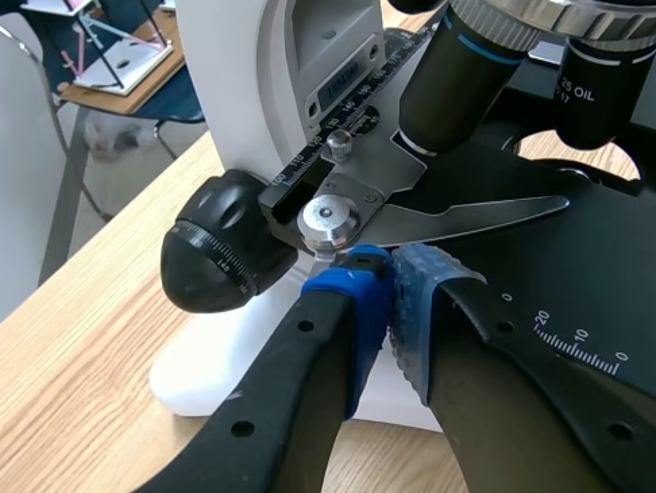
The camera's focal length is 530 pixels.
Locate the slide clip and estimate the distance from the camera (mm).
(448, 211), 151 mm
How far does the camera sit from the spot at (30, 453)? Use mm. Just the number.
330
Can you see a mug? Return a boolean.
False
